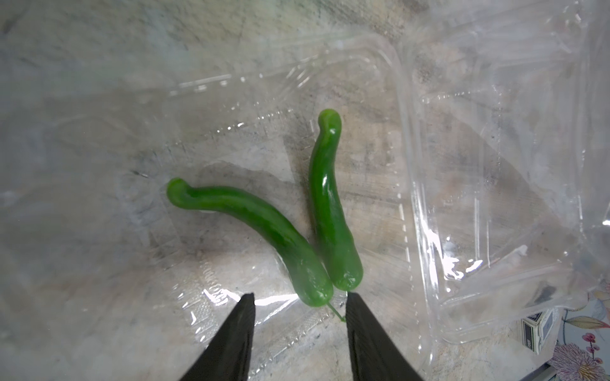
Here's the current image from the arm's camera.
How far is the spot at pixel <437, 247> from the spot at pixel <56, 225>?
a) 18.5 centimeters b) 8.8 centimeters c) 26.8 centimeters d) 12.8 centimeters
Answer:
c
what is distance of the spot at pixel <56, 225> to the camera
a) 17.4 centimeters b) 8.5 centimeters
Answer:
b
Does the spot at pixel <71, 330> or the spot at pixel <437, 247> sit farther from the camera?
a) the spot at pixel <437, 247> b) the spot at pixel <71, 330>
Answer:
a
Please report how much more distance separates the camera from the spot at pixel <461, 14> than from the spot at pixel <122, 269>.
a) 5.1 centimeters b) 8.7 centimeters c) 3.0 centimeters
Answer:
b
